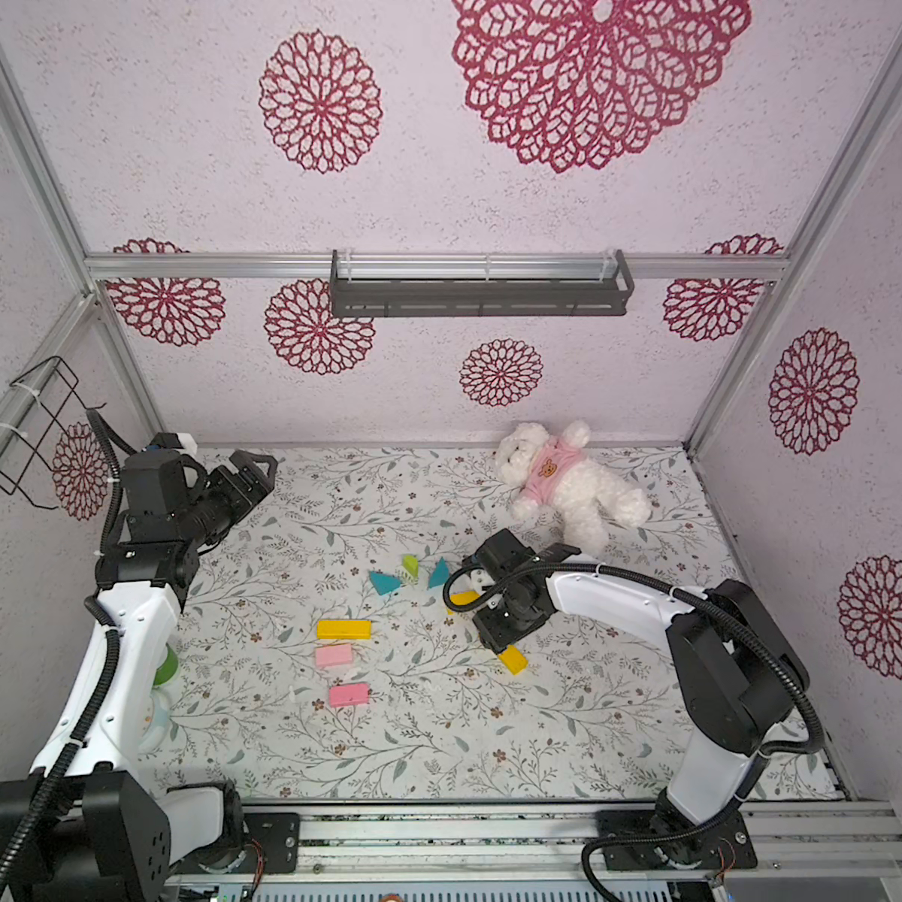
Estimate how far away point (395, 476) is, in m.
1.19
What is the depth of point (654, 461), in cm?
122.0
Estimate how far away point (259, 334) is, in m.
1.06
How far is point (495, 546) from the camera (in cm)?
76.3
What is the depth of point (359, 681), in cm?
90.4
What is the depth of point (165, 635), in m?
0.53
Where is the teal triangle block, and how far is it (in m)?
(385, 584), 1.022 m
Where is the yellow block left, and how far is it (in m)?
(329, 629), 0.955 m
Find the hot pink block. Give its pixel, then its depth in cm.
(358, 695), 88.0 cm
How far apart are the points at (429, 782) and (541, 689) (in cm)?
22.8
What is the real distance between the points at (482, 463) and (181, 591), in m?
0.77
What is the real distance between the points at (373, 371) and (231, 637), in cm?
57.8
